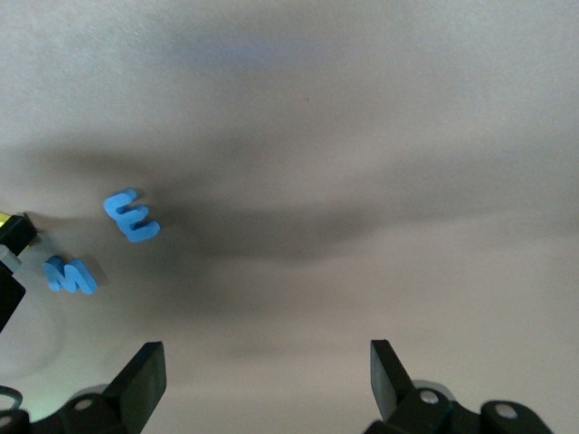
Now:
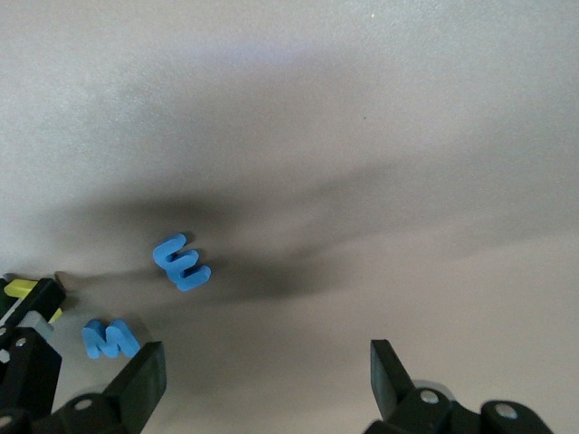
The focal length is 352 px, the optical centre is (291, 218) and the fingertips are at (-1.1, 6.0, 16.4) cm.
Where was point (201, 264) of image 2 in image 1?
[150, 219]
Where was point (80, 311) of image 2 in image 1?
[43, 248]
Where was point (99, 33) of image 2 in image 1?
out of view
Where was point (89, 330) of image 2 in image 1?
[49, 265]
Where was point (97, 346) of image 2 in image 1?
[57, 281]
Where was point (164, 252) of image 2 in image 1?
[114, 204]
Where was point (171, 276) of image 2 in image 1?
[121, 227]
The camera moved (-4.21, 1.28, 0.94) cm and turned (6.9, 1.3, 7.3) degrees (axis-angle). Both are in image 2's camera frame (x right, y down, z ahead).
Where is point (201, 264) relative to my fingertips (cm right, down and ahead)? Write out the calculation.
In image 1: (150, 219)
Lens distortion: small
Corrected for the turn = (150, 219) rotated by (-6.9, -1.3, -7.3) degrees = (143, 281)
Shift in x = 143 − 201 = -58 px
Pixels from centre = 143 − 291 = -148 px
Depth = (focal length × move right − pixels from centre × move ahead) / shift = (352 × (-4.21) − (-148) × 0.94) / (-58) = (-1481.92 − (-139.12)) / (-58) = -1342.8 / (-58) = 23.2 cm
Right of the camera = (x − centre x) × depth / focal length = (201 − 291) × 23.2 / 352 = -5.9 cm
Down from the camera = (y − centre y) × depth / focal length = (264 − 218) × 23.2 / 352 = 3.0 cm
Offset = (right, down, depth) − fingertips = (-5.9, 3.0, 23.2) − (-1.1, 6.0, 16.4) = (-4.8, -3.0, 6.8) cm
Between the fingers? no
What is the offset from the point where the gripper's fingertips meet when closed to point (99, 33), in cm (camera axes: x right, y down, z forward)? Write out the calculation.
In image 1: out of view, so can't triangulate
Depth ≈ 17.2 cm
Right of the camera ≈ -9.5 cm
Down from the camera ≈ -9.2 cm
Offset = (right, down, depth) − fingertips = (-9.5, -9.2, 17.2) − (-1.1, 6.0, 16.4) = (-8.4, -15.2, 0.8) cm
Between the fingers? no
